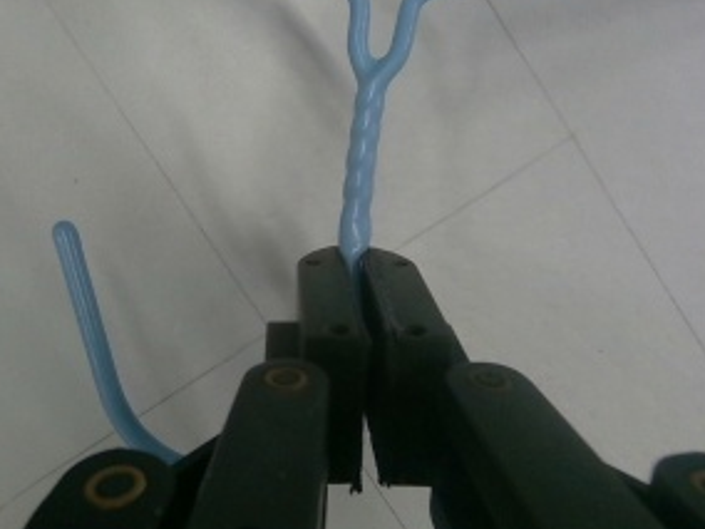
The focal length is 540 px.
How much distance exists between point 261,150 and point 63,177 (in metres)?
0.053

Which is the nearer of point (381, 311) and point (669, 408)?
point (381, 311)

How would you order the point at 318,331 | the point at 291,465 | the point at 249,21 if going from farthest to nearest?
the point at 249,21 > the point at 318,331 > the point at 291,465

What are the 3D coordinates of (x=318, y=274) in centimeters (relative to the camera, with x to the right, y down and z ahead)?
(-0.6, 0.2, 8.9)

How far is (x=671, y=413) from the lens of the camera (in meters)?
0.152

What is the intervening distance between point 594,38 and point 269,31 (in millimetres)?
81

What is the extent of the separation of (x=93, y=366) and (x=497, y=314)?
0.357ft

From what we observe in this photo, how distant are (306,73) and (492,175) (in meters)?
0.054

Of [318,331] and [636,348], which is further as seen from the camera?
[636,348]

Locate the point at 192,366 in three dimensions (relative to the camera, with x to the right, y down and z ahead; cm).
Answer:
(-4.3, 2.8, 14.2)

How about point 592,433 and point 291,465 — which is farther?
point 592,433

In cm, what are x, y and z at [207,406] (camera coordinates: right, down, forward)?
(-4.0, 3.9, 14.4)

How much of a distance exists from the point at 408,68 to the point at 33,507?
158mm

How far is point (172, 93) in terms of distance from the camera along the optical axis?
5.30 inches

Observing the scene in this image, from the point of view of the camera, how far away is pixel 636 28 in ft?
0.460

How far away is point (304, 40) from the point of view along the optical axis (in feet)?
0.445

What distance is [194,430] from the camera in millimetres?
144

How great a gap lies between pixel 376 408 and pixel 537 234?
8.4 centimetres

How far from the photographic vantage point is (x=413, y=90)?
0.139 m

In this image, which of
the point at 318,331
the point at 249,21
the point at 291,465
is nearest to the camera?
the point at 291,465

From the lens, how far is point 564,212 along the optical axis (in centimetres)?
14.4

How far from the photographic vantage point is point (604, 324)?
0.148m

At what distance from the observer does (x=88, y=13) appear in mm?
131
